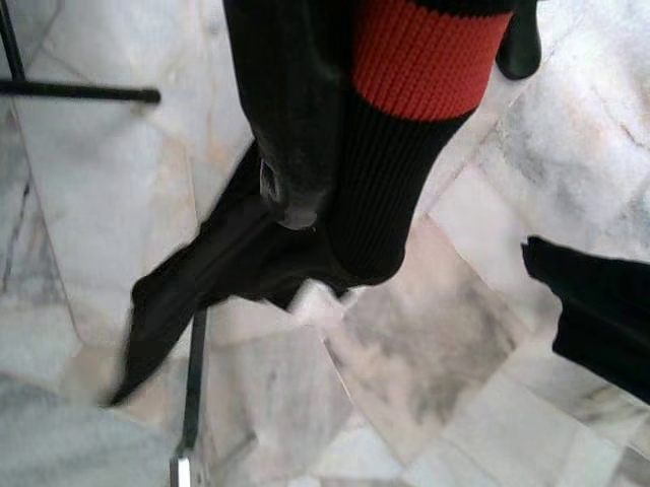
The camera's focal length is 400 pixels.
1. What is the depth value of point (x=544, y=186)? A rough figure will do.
66 cm from the camera.
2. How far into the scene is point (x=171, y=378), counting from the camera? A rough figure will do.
It's about 71 cm away.
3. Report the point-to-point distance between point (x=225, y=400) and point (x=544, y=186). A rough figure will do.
My estimate is 65 cm.
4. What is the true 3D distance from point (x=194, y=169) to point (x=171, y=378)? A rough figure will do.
I get 36 cm.
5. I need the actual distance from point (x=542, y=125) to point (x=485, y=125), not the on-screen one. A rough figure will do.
The distance is about 9 cm.
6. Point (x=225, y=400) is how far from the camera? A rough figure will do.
The camera is 72 cm from point (x=225, y=400).
